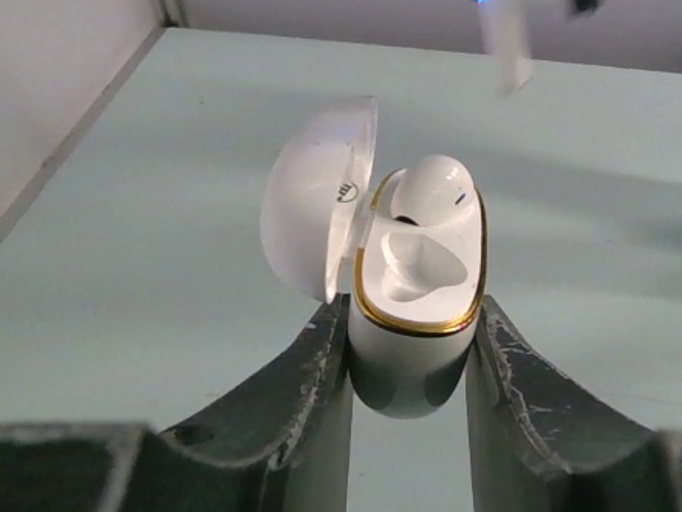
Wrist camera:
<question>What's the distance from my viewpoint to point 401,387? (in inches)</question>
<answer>The camera is 4.5 inches from point 401,387.</answer>
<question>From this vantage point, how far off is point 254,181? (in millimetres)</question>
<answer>I'd estimate 651 millimetres.</answer>
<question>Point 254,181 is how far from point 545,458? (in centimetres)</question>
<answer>Straight line: 60.5 centimetres.</answer>
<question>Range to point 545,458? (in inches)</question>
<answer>Roughly 2.4 inches.</answer>
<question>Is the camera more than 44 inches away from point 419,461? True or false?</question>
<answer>false</answer>
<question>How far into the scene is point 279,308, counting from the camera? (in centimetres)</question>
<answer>55.0 centimetres or so.</answer>
